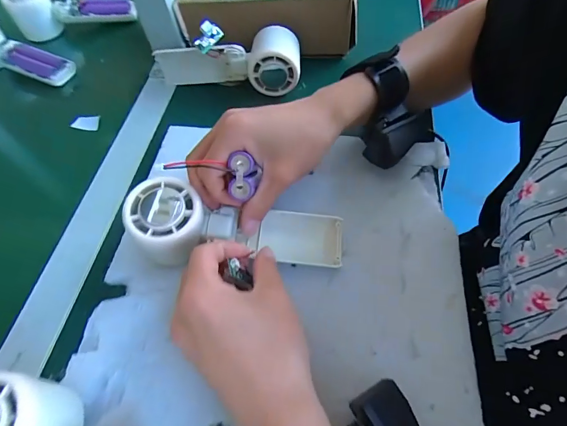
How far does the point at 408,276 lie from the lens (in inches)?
10.73

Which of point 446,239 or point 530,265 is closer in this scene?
point 530,265

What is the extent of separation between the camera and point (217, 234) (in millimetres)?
275

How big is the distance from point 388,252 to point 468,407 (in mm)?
114

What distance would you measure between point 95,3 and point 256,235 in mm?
472

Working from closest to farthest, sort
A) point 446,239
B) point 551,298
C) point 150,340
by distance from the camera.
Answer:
point 551,298 < point 150,340 < point 446,239

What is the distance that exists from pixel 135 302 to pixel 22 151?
1.966 feet

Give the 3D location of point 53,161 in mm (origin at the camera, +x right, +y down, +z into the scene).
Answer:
(-479, -107, 739)

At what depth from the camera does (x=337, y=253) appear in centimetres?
28.0

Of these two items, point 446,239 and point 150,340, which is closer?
point 150,340

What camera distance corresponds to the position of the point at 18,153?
2.241 feet

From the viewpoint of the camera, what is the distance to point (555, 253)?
223 millimetres

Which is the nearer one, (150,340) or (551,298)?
(551,298)

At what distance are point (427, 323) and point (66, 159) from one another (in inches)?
30.72

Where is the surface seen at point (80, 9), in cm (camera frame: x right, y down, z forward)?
(-29.1, -29.0, 50.9)

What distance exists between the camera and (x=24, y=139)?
68.8 cm

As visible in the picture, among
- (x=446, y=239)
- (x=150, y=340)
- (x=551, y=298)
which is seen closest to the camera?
(x=551, y=298)

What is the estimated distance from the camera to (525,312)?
0.784 feet

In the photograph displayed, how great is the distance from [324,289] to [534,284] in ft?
0.458

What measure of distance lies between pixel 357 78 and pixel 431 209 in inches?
5.06

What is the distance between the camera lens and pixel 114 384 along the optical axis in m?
0.246

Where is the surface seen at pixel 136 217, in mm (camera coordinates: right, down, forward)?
(-106, 3, 258)

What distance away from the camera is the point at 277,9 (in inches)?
15.74
